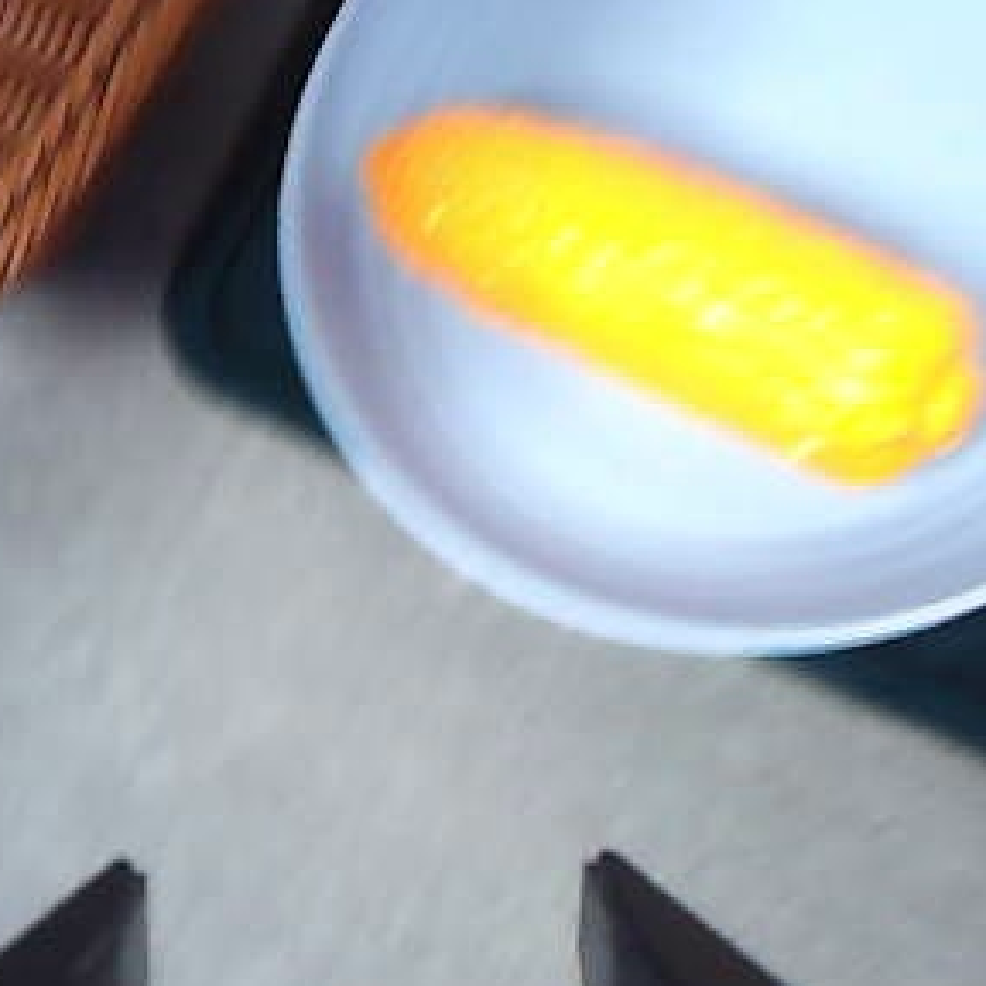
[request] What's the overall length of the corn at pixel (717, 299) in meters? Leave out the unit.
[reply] 0.138
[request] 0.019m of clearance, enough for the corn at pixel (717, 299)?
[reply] No.
